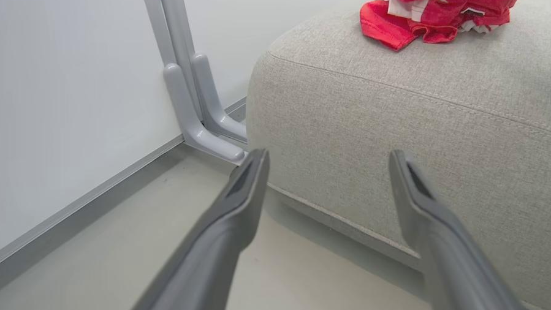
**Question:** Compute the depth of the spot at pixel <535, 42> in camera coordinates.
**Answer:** I'd estimate 12.2 inches.

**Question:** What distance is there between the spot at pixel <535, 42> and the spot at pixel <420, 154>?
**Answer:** Roughly 8.2 inches in a straight line.

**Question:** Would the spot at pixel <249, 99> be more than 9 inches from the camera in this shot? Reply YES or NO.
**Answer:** YES

